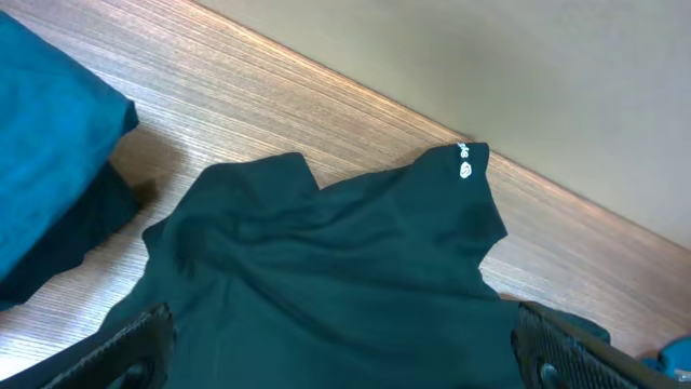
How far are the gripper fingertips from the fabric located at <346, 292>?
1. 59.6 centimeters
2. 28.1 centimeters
2. 28.1 centimeters
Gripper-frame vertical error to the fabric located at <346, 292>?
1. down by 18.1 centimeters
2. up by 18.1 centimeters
1. down by 18.1 centimeters
